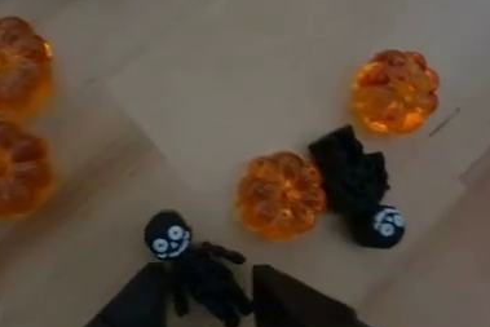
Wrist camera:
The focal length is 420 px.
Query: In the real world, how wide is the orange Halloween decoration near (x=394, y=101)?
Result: 2.3 cm
